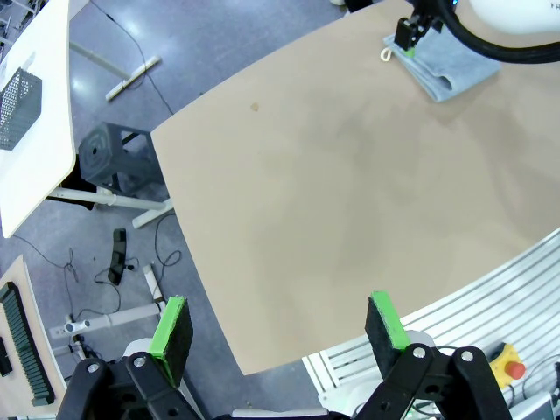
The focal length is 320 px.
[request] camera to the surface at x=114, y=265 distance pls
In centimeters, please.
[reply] It's about 178.7 cm away.
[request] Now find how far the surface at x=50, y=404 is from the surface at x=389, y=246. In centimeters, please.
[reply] The distance is about 126.8 cm.
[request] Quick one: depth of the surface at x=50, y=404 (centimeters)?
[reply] I'd estimate 80.6 cm.
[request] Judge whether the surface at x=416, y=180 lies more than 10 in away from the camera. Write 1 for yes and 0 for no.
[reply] 1
